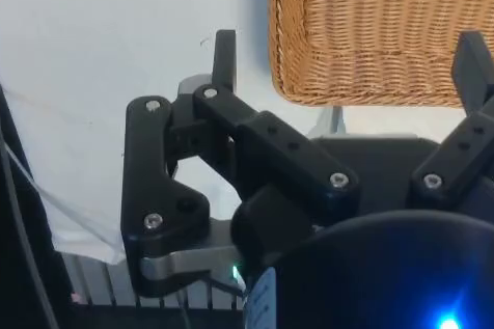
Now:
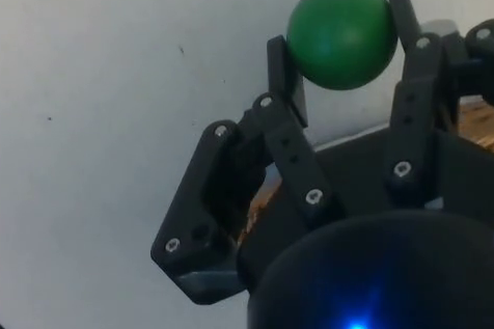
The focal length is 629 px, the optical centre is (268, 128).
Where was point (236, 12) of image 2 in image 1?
out of view
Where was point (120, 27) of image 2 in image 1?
out of view
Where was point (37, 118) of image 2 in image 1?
out of view
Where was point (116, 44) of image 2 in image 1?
out of view
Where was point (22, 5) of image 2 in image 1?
out of view
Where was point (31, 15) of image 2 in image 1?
out of view
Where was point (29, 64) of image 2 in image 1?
out of view
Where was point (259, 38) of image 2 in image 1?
out of view
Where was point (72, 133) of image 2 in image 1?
out of view
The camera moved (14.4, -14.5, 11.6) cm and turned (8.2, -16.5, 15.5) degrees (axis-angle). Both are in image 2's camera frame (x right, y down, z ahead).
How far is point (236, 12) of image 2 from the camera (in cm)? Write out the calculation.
Match in image 1: out of view, so can't triangulate
Estimated depth ≈ 37.2 cm
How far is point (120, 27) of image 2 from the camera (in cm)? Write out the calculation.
Match in image 1: out of view, so can't triangulate
Estimated depth ≈ 38.5 cm
